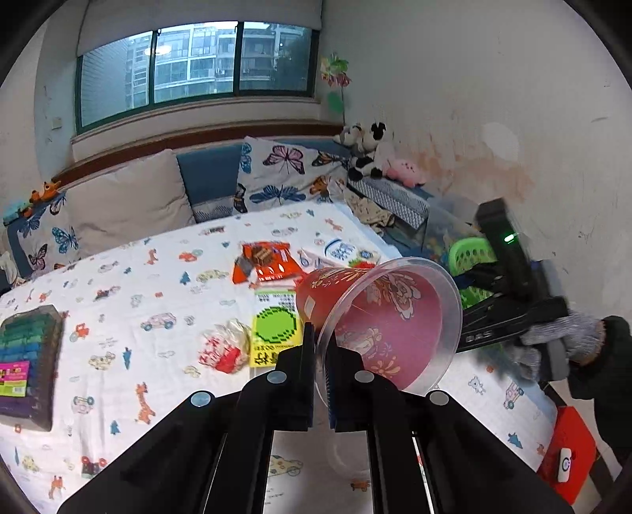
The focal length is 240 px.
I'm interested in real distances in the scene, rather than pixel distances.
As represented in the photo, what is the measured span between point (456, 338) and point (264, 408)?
0.123 metres

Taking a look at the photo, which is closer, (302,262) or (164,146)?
(302,262)

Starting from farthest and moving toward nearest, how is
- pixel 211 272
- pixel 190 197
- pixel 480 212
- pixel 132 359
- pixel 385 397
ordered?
1. pixel 190 197
2. pixel 211 272
3. pixel 132 359
4. pixel 480 212
5. pixel 385 397

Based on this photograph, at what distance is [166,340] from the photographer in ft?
0.837

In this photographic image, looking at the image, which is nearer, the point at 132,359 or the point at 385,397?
the point at 385,397

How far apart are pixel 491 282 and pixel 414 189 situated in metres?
1.064

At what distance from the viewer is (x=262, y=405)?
0.060 meters

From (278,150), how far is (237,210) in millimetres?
356

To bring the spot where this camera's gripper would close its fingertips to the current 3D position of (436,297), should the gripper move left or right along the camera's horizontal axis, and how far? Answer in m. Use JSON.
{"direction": "right", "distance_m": 0.071}

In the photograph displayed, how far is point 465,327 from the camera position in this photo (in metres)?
0.174

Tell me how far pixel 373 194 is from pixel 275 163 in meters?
0.530

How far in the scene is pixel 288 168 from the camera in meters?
1.111

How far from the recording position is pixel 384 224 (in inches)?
44.99

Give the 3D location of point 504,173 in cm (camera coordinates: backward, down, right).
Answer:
(-75.4, -41.2, 81.8)

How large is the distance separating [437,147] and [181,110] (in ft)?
5.505

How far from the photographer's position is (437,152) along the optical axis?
1032 mm

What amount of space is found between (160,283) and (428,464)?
401 millimetres

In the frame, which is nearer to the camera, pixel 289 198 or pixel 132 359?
pixel 132 359

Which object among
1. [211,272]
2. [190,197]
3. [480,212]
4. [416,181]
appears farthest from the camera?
[416,181]

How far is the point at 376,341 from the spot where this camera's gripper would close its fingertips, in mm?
40

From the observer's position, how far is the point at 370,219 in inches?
44.12

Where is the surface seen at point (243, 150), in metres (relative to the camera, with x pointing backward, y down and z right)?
(-1.059, -0.582, -0.354)

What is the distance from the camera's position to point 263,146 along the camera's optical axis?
1060 millimetres

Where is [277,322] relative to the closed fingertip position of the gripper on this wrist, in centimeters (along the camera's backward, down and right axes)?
(-11.4, 2.0, -3.9)

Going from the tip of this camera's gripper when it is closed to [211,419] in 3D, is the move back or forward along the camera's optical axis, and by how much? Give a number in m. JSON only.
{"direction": "back", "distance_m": 0.075}

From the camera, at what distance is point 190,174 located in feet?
3.292

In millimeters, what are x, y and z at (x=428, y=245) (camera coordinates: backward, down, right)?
(-956, -101, 482)
